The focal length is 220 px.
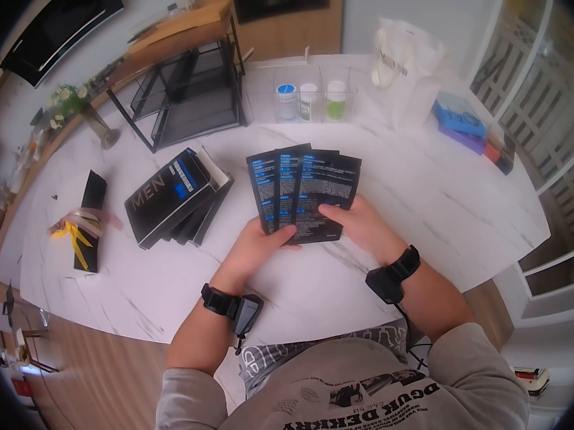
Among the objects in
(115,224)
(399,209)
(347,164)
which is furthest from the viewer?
(115,224)

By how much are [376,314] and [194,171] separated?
41.0cm

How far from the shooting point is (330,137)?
511 millimetres

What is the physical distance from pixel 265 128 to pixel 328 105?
0.172 m

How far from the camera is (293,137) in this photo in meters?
0.519

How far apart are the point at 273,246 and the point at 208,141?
0.382 metres

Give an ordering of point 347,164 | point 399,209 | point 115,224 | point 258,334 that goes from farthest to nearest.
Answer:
point 115,224 > point 399,209 > point 258,334 > point 347,164

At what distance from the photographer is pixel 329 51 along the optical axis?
1.355 metres

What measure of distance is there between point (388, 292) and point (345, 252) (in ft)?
0.378

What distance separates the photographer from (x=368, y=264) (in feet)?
1.271

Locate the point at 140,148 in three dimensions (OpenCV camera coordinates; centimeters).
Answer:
(-49.5, -22.0, 59.8)

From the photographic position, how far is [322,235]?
15.17 inches

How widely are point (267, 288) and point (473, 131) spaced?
0.729m

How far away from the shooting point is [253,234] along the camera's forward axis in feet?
1.102

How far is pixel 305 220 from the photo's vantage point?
363 mm

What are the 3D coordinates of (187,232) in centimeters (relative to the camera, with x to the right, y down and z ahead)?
(-19.2, 3.4, 39.4)

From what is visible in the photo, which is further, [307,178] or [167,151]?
[167,151]

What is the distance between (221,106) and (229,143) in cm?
10.3

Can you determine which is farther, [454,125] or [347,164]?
[454,125]

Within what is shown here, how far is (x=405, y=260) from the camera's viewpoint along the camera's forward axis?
31.1cm

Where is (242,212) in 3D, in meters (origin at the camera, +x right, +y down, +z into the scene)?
(-0.094, -0.006, 0.459)

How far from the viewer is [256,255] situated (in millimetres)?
331

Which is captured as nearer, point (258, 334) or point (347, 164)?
point (347, 164)
